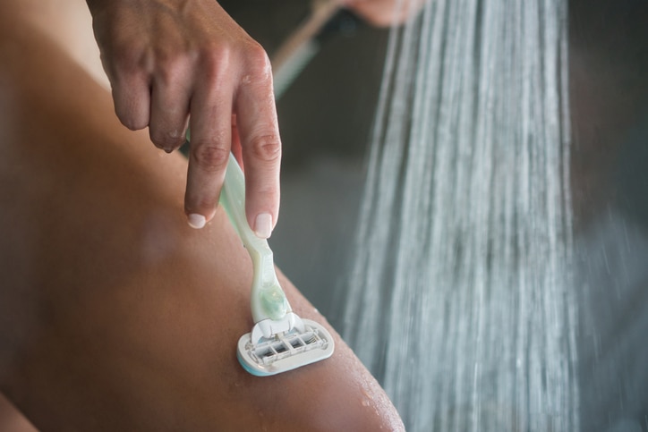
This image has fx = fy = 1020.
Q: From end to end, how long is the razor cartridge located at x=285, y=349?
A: 0.045 metres
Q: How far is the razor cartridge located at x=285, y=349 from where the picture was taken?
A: 0.487 metres
